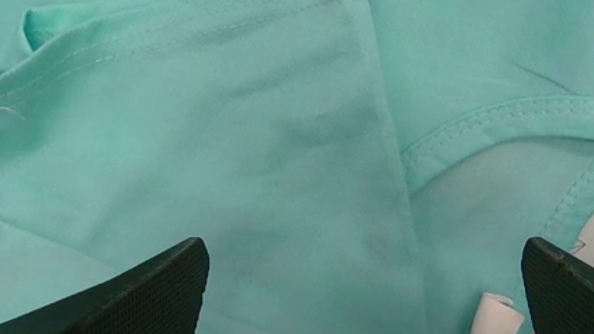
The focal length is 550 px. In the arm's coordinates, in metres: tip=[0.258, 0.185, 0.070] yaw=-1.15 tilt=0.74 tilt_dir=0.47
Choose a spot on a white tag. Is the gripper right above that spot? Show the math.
White tag: at (492, 331)
Going straight down, the gripper lands at: (372, 211)
Gap right in the picture ≈ 0.043 m
Gap up in the picture ≈ -0.042 m
Picture right, in the arm's axes = (cos(yaw), sin(yaw)) = (cos(-1.15), sin(-1.15)) = (0.408, -0.913)
Picture up, in the arm's axes = (-sin(yaw), cos(yaw)) = (0.913, 0.408)
Move = gap right * picture right + gap up * picture up = 0.043 * (0.408, -0.913) + (-0.042) * (0.913, 0.408) = (-0.021, -0.056) m
Target = tip + move = (0.258, 0.185) + (-0.021, -0.056) = (0.237, 0.129) m
Distance to move = sqrt((-0.021)^2 + (-0.056)^2) = 0.060 m
Lined up (within 0.02 m)? 0.060 >= 0.02, so no
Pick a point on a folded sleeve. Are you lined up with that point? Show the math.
Folded sleeve: at (228, 118)
Going straight down, the gripper lands at: (372, 211)
Gap right in the picture ≈ -0.053 m
Gap up in the picture ≈ 0.035 m
Picture right, in the arm's axes = (cos(yaw), sin(yaw)) = (cos(-1.15), sin(-1.15)) = (0.408, -0.913)
Picture up, in the arm's axes = (-sin(yaw), cos(yaw)) = (0.913, 0.408)
Move = gap right * picture right + gap up * picture up = -0.053 * (0.408, -0.913) + 0.035 * (0.913, 0.408) = (0.010, 0.063) m
Target = tip + move = (0.258, 0.185) + (0.010, 0.063) = (0.268, 0.248) m
Distance to move = sqrt(0.010^2 + 0.063^2) = 0.064 m
Lined up (within 0.02 m)? 0.064 >= 0.02, so no
